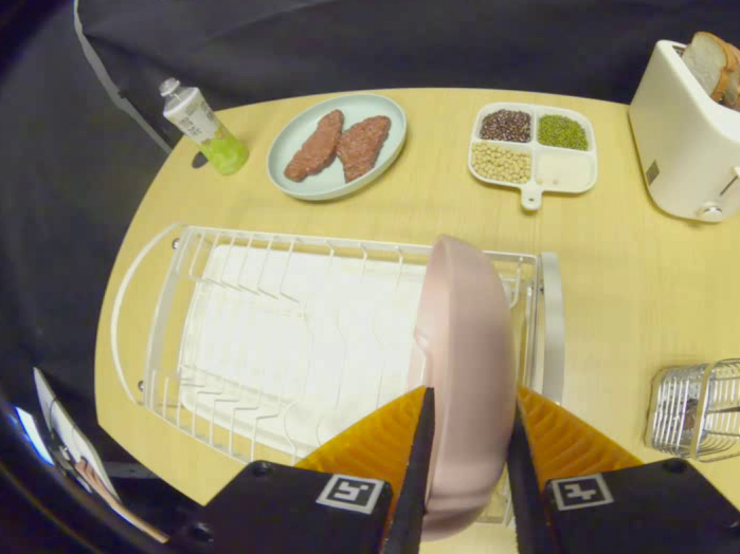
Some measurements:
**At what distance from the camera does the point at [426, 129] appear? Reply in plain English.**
It's 17.7 in away.

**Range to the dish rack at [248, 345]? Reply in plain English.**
Depth: 14.6 in.

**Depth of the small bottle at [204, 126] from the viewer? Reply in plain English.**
Roughly 15.4 in from the viewpoint.

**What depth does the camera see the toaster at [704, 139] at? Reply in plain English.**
The toaster at [704, 139] sits about 6.8 in away.

